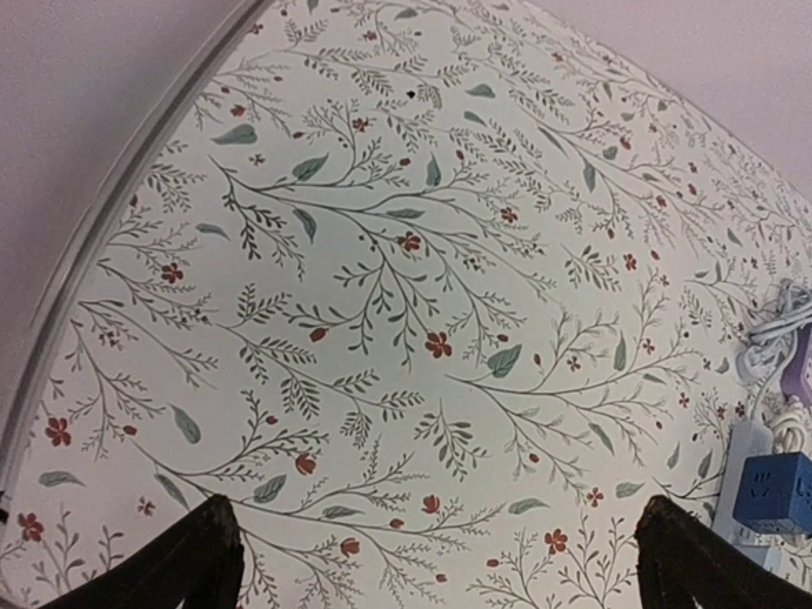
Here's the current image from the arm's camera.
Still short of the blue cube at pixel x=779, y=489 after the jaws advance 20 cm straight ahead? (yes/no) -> no
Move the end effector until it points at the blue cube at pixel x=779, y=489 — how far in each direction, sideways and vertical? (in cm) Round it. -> right: 28, then down: 18
